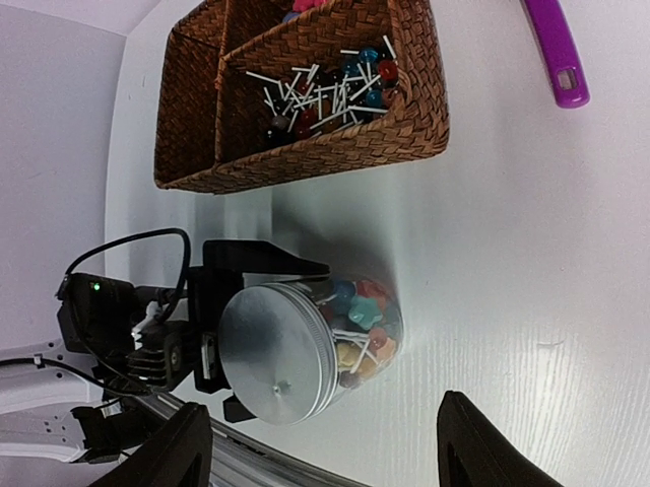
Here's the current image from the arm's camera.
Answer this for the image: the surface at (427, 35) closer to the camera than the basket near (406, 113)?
no
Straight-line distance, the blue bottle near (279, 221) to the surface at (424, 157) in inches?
I can't spot any blue bottle.
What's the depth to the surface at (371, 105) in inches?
Maybe 9.0 inches.
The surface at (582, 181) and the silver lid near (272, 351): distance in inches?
Best guess: 8.2 inches.
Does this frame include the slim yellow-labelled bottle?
no
